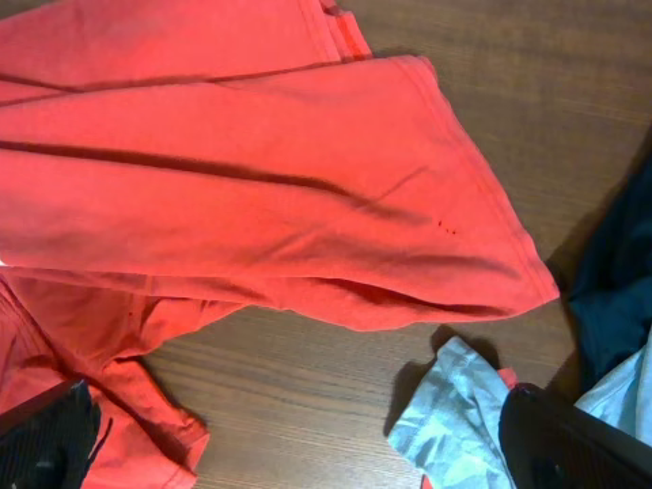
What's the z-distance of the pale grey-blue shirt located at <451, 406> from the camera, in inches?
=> 12.9 inches
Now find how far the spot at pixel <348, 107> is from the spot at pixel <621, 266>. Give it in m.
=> 0.239 meters
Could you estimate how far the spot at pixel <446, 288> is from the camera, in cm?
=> 35.2 centimeters
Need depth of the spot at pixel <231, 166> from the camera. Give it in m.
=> 0.348 meters
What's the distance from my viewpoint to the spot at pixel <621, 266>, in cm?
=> 33.9 centimeters
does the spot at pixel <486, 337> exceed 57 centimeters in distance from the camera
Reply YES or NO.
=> NO
